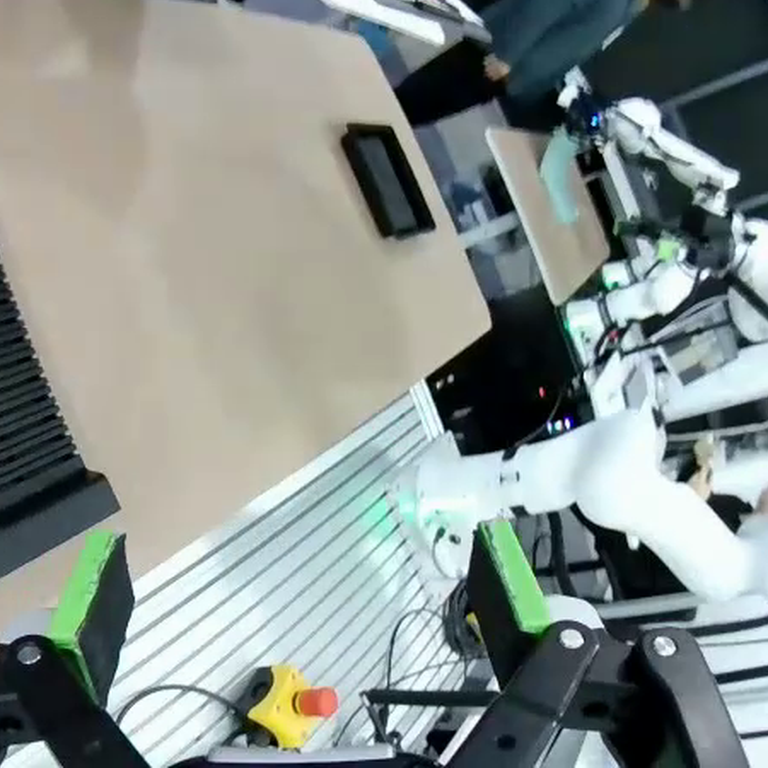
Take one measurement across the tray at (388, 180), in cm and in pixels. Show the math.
Actual size ~ 19.0 cm
Opposite edges: (361, 123), (410, 236)
Size in the image = sqrt((410 - 361)**2 + (236 - 123)**2) = 123 px
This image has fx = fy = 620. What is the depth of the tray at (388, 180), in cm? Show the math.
Depth = focal length * actual size / size in the image = 620 * 19.0 / 123 = 95.8 cm
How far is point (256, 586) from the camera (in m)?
0.746
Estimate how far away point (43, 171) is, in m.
0.501
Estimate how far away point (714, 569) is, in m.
0.714
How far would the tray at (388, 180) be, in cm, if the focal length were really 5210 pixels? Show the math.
Depth = focal length * actual size / size in the image = 5210 * 19.0 / 123 = 804.8 cm
